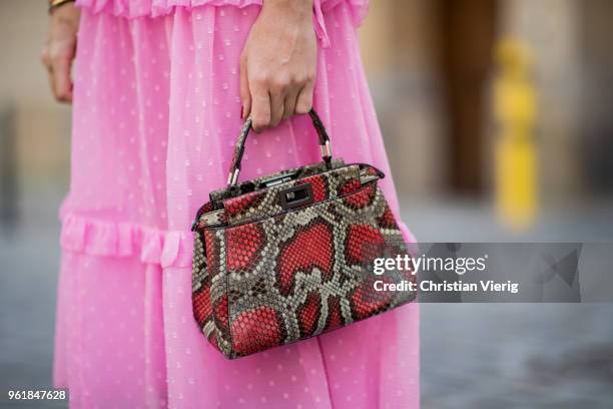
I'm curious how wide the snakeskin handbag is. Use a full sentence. The breadth of the snakeskin handbag is about 0.8 feet.
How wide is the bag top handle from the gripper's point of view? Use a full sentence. The bag top handle is roughly 0.4 feet across.
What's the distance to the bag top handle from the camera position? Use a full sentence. In this image, the depth of the bag top handle is roughly 4.6 feet.
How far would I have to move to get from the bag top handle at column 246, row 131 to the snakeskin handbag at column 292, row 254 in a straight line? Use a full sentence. The actual distance between the bag top handle at column 246, row 131 and the snakeskin handbag at column 292, row 254 is close to 0.5 feet.
